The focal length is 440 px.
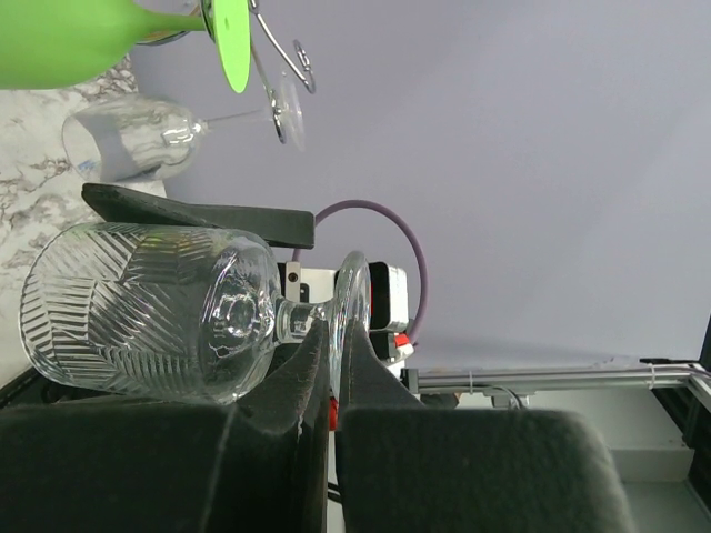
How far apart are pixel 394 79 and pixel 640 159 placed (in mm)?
404

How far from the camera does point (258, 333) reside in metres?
0.156

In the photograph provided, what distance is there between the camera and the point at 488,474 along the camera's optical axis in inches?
1.19

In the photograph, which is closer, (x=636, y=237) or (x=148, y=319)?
(x=148, y=319)

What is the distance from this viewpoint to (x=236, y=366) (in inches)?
5.91

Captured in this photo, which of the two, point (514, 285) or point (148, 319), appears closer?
point (148, 319)

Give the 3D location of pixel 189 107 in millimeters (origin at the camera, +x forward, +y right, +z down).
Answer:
(744, -292, -284)

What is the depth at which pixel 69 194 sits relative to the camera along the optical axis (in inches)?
21.67

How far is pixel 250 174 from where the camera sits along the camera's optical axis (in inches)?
30.57

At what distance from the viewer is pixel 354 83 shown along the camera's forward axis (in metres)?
0.692

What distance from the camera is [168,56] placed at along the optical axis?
28.17 inches

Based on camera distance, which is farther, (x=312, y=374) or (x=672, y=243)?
(x=672, y=243)

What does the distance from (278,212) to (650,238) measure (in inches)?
28.18

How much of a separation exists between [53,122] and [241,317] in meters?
0.546

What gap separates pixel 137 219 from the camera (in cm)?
18.7

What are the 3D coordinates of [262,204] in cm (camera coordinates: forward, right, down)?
(79.6, -17.6, -12.3)

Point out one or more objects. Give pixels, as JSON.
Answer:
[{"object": "wine glass", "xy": [144, 310]}]

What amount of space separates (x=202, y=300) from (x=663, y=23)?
748 millimetres
